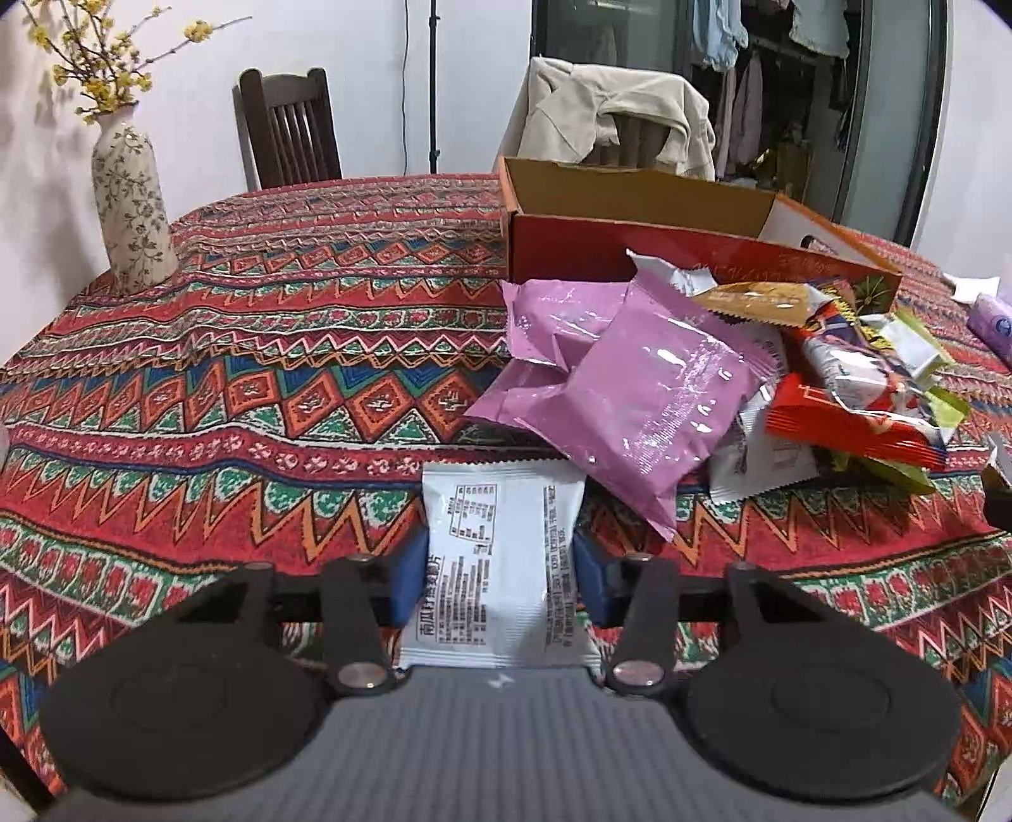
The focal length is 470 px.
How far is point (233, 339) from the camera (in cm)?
26.5
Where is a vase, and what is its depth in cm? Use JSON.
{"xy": [138, 238], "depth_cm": 32.8}
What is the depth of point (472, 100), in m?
1.535
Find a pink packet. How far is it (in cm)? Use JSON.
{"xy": [662, 386], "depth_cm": 18.0}
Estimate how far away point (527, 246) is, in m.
0.269
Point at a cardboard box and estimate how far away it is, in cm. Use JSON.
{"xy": [570, 220], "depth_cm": 25.7}
